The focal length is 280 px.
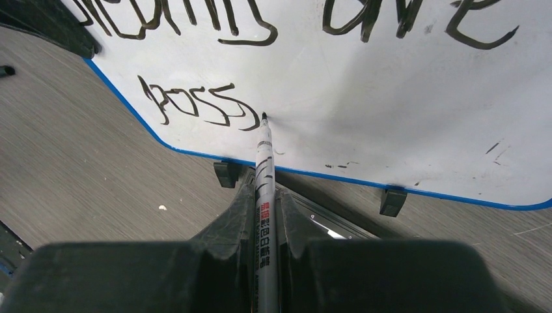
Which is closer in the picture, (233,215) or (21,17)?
(233,215)

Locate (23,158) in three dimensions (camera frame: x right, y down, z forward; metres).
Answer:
(-0.328, -0.003, 0.366)

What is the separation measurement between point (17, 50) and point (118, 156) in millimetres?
185

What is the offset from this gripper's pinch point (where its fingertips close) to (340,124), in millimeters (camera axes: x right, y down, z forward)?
(43, -38, 14)

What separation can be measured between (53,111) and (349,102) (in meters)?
0.361

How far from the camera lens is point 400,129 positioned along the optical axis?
0.152 m

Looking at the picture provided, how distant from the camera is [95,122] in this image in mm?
320

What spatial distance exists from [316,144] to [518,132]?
0.104 metres

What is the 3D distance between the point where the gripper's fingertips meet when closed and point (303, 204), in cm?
9.8

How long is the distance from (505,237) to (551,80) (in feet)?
0.542

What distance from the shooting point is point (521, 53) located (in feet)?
0.327

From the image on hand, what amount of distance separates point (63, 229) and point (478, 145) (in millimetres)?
452

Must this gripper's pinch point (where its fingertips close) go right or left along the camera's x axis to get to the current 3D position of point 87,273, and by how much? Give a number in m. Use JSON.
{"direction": "left", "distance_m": 0.018}

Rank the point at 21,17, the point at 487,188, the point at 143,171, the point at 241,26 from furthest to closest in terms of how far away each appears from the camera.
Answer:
the point at 143,171, the point at 487,188, the point at 21,17, the point at 241,26

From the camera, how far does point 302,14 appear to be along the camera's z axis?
11.1cm

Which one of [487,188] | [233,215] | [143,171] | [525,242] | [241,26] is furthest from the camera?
[143,171]

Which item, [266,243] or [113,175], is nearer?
[266,243]

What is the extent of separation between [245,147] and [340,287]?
0.634ft

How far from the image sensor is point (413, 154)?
16.7 centimetres

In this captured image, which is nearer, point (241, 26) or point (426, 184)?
point (241, 26)

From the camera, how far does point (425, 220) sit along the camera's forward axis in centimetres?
23.4

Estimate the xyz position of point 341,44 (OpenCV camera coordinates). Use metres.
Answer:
(0.029, -0.048, 0.118)

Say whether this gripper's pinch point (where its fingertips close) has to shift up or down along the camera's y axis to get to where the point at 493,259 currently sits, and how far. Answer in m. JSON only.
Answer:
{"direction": "down", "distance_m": 0.062}

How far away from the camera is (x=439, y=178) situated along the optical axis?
0.179 metres

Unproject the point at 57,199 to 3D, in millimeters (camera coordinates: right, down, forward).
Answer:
(-278, 51, 360)

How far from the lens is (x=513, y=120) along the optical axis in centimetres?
12.5

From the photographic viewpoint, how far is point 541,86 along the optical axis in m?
0.108
